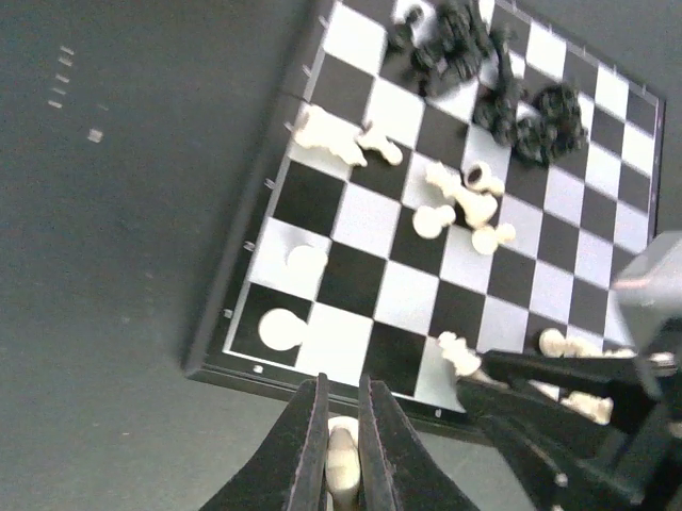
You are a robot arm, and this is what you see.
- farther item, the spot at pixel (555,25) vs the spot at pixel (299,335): spot at pixel (555,25)
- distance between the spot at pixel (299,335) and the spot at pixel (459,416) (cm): 9.7
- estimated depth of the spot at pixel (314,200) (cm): 20.4
